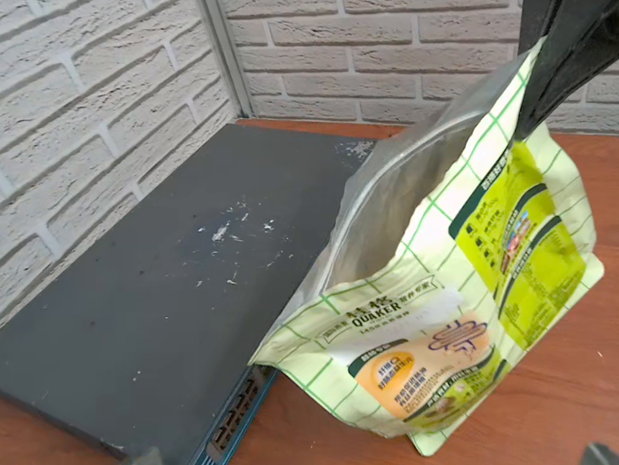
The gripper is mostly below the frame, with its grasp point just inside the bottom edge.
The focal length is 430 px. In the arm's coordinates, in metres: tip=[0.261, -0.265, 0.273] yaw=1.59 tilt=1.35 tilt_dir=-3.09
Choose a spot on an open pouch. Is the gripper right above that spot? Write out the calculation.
Open pouch: at (434, 338)
Going straight down, the gripper lands: below the image
Error right in the image ~ 0.017 m
Error up in the image ~ 0.096 m
Image right, in the arm's axes = (cos(yaw), sin(yaw)) = (cos(1.59), sin(1.59)) = (-0.019, 1.000)
Image up, in the arm's axes = (-sin(yaw), cos(yaw)) = (-1.000, -0.019)
Move = error right * image right + error up * image up = 0.017 * (-0.019, 1.000) + 0.096 * (-1.000, -0.019) = (-0.096, 0.015) m
Target = tip + move = (0.261, -0.265) + (-0.096, 0.015) = (0.165, -0.250) m
Distance to move = sqrt((-0.096)**2 + 0.015**2) = 0.097 m
Lined up (within 0.02 m)? 0.097 >= 0.02, so no
